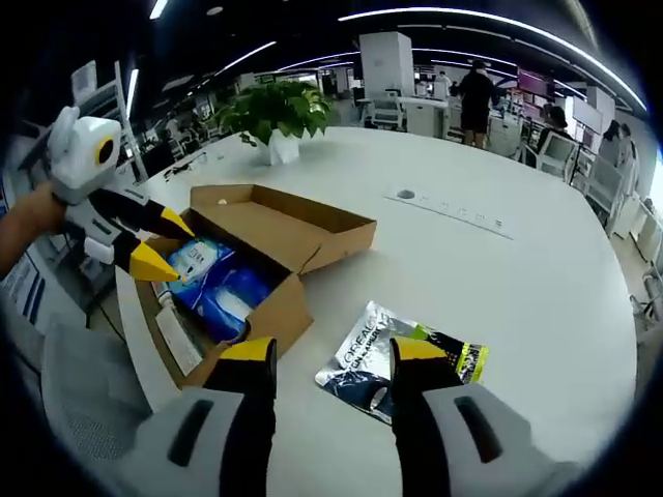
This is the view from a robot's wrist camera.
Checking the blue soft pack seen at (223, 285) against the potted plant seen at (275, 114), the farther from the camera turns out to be the potted plant.
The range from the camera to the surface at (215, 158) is 97 centimetres.
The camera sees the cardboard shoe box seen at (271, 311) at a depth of 18 centimetres.
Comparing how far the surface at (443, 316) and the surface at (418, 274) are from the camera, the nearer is the surface at (443, 316).
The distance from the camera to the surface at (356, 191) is 48 centimetres.
